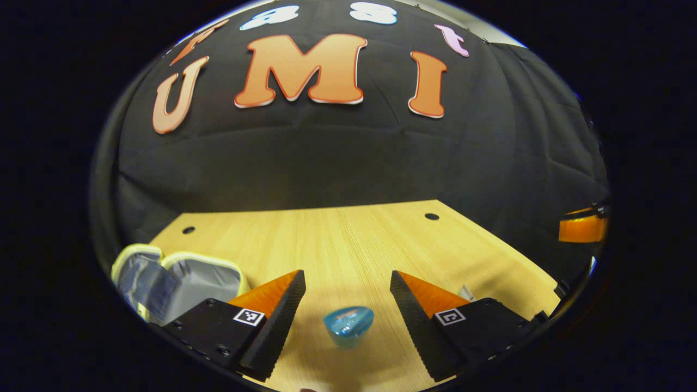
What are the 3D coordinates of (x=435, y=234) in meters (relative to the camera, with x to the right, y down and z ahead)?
(0.235, 0.108, 0.416)

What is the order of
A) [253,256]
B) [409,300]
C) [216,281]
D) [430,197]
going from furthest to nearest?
[430,197] > [253,256] > [216,281] > [409,300]

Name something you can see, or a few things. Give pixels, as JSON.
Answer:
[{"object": "small translucent blue skincare bottle", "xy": [348, 325]}]

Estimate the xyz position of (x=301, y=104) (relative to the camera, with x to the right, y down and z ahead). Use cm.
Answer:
(-11.9, -27.9, 38.3)

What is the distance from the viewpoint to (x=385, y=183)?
565mm

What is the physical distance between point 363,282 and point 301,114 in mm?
462

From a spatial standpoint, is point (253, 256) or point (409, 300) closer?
point (409, 300)

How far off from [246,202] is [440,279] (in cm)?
59.9

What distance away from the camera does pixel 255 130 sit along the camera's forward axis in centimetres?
39.1

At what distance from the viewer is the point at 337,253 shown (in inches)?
13.95

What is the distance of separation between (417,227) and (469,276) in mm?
222

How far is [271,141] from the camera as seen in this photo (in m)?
0.420

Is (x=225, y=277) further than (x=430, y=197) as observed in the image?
No

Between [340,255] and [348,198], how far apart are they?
0.843 ft

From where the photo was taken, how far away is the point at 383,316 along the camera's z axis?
0.646ft

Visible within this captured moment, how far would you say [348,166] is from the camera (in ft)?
1.670

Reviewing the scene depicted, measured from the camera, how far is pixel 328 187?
0.534 m

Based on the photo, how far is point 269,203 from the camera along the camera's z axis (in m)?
0.532
